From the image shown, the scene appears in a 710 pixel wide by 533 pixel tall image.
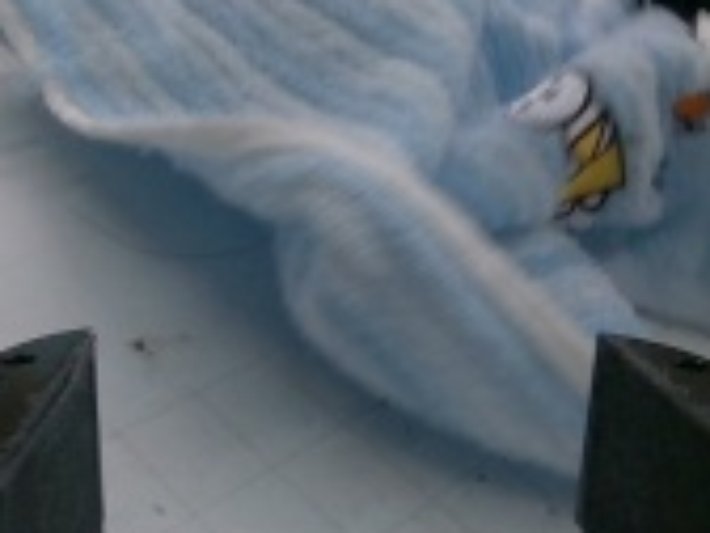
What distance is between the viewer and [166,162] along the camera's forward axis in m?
0.254

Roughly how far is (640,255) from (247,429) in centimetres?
11.4

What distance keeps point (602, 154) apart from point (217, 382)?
102mm

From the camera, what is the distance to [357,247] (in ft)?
0.549

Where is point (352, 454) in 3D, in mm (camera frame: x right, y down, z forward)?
(-1, 37, 179)

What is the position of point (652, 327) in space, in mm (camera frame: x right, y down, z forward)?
(72, 16, 233)

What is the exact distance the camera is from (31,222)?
0.220 m

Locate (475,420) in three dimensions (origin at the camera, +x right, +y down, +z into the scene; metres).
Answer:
(0.022, 0.029, 0.175)

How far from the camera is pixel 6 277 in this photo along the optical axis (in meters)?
0.201

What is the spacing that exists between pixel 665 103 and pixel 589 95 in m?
0.021

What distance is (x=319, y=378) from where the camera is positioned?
0.194 m

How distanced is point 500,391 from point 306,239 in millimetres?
45

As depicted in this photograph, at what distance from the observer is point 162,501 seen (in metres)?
0.159

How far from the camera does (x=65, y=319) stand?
0.194 m

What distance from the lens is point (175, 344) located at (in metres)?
0.194

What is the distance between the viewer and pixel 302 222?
170 millimetres

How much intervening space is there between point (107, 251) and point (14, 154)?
0.050m
